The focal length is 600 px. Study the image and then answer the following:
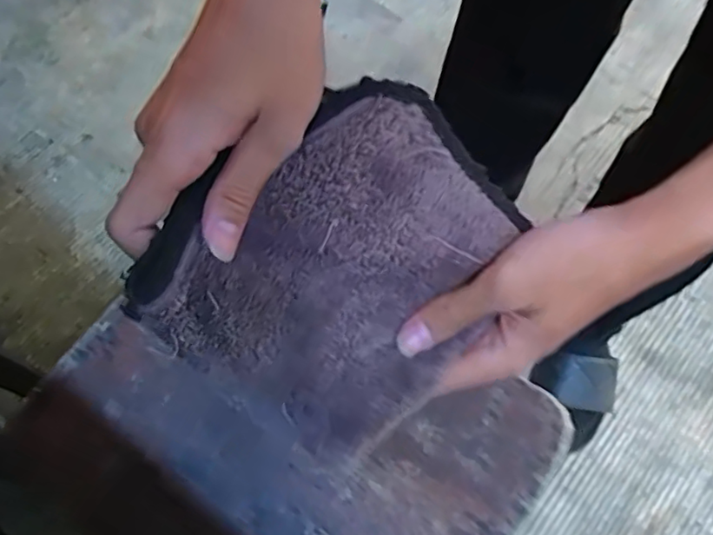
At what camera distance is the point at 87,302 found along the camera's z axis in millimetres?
927

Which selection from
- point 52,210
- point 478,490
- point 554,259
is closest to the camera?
point 554,259

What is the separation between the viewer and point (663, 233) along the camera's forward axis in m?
0.27

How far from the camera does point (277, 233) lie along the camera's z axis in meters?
0.27

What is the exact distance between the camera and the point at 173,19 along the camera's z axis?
3.826 ft

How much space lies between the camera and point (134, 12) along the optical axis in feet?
3.85

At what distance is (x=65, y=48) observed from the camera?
3.650 ft

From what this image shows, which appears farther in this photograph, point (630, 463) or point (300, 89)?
point (630, 463)

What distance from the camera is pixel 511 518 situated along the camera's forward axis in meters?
0.37

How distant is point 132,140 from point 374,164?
0.90 metres

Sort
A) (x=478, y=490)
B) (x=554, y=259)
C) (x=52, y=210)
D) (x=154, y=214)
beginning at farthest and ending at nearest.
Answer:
(x=52, y=210) → (x=478, y=490) → (x=554, y=259) → (x=154, y=214)

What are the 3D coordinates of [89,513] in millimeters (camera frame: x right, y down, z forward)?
(-160, 148, 355)

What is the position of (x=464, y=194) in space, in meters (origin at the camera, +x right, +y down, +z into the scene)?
(0.050, -0.034, 0.286)

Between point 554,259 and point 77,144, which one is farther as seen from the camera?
point 77,144

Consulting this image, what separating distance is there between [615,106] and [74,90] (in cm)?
100.1

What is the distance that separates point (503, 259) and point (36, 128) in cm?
104.3

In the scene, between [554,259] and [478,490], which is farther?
[478,490]

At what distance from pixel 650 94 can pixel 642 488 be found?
71.1 centimetres

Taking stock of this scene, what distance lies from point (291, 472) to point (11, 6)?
1.18m

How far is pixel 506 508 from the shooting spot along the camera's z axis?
372 mm

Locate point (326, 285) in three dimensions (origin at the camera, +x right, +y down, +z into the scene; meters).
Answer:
(-0.014, 0.009, 0.291)

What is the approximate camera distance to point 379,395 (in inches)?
11.36

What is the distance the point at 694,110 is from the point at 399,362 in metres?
0.40
